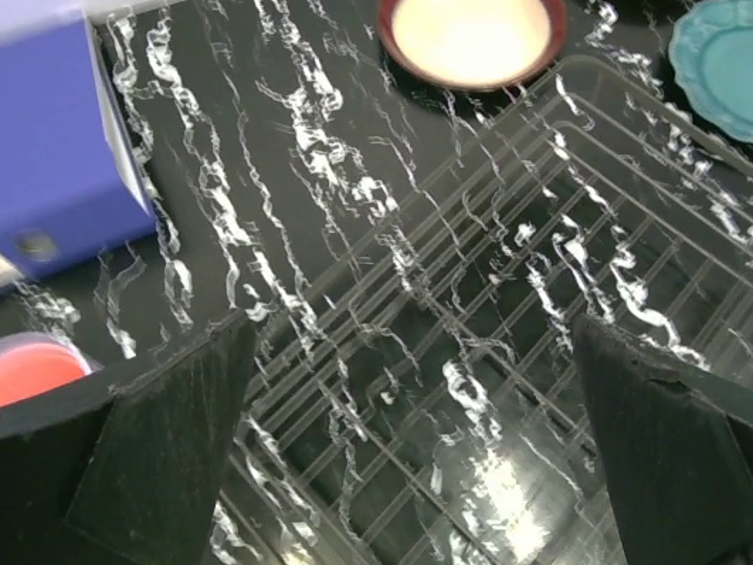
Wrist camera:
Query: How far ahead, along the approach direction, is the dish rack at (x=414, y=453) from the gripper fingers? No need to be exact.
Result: roughly 8cm
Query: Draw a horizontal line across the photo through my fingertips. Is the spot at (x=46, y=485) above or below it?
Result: below
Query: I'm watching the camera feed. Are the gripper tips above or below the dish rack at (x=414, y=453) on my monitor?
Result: above
